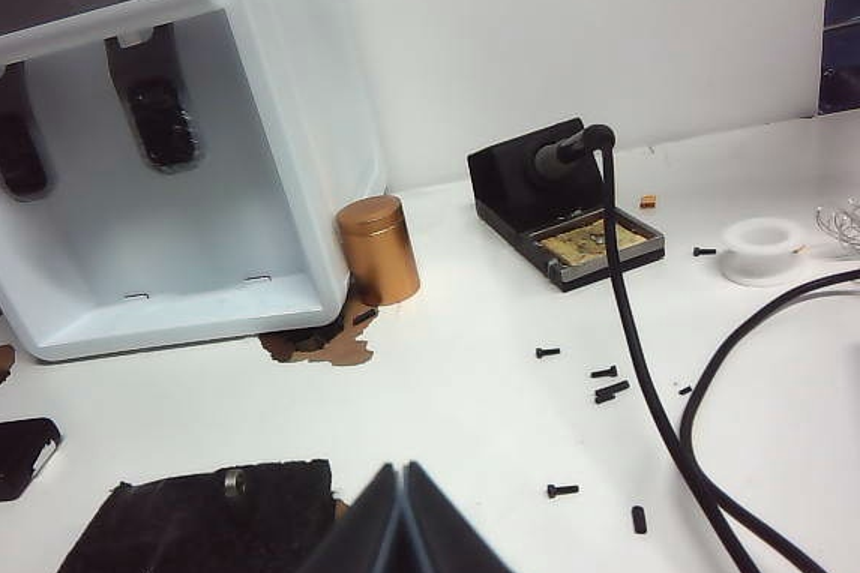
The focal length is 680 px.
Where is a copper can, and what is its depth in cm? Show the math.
Pixel: (374, 234)
Endpoints: (365, 198), (390, 303)
Size in pixels = √((390 − 365)² + (303 − 198)²) = 108 px
Actual size ≈ 7.5 cm
Distance = focal length × actual size ÷ size in pixels = 680 × 7.5 ÷ 108 = 47.2 cm
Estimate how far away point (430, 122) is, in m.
0.638
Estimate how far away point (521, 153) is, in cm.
48.4
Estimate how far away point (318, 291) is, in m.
0.455
